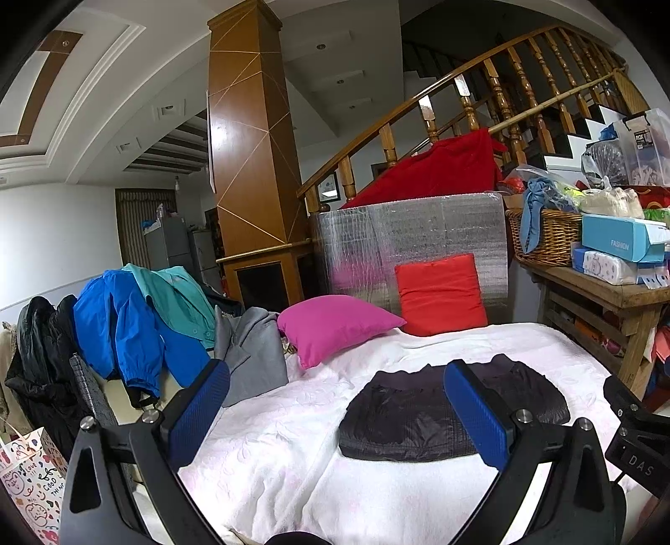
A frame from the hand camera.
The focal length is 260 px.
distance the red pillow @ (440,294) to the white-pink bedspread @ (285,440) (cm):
87.0
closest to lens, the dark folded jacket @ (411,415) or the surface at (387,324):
dark folded jacket @ (411,415)
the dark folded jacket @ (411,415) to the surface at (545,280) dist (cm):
112.8
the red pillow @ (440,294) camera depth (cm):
107.4
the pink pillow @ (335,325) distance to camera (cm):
80.8
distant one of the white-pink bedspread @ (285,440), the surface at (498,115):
surface at (498,115)
